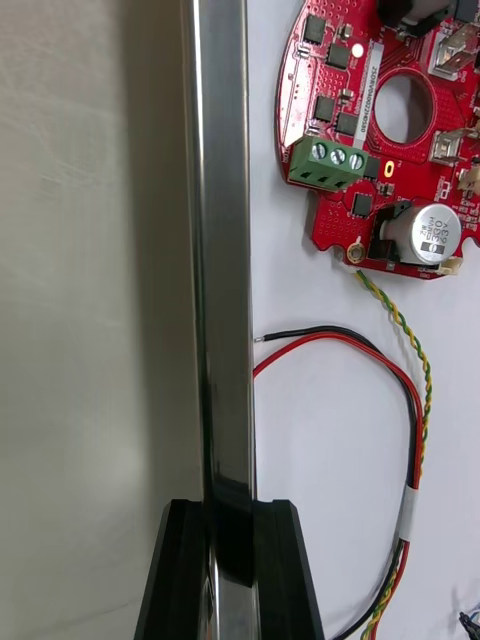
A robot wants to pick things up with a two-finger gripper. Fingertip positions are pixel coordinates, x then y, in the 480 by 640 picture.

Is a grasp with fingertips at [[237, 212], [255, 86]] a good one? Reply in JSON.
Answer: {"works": false, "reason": "misses"}

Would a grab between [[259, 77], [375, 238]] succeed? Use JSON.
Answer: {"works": false, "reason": "blocked"}

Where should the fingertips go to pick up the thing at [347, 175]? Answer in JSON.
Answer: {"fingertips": [[312, 222], [332, 108]]}

